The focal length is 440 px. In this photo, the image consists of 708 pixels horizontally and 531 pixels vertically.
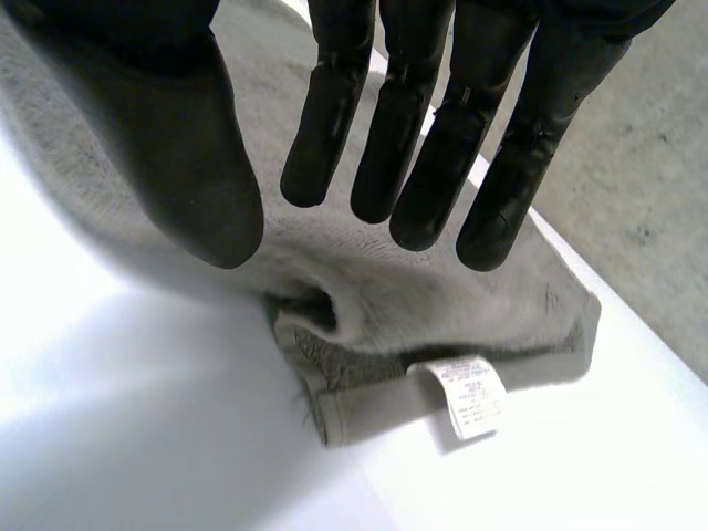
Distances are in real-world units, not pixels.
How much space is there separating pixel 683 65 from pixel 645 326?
31.5 cm

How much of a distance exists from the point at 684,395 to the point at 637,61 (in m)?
0.401

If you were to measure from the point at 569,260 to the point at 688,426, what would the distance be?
227 mm

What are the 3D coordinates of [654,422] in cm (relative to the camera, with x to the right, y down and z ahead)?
(27.0, 14.2, 38.3)

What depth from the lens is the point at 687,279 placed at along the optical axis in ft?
1.725

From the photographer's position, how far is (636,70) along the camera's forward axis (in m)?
0.541

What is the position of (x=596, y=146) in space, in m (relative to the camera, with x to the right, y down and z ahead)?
(0.329, -0.154, 0.577)

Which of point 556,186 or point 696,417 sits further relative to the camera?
point 556,186

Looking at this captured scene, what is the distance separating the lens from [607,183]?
22.52 inches

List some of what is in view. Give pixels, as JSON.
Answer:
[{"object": "white label", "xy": [465, 399]}, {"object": "towel", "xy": [443, 311]}]

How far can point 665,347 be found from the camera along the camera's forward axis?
0.520 metres

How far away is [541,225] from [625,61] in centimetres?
22.7

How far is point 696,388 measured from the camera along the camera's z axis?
48.3 cm

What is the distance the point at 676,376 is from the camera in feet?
1.556

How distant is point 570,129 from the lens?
23.46 inches

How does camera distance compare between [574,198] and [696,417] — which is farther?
[574,198]

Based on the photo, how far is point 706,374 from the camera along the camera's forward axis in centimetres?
52.1
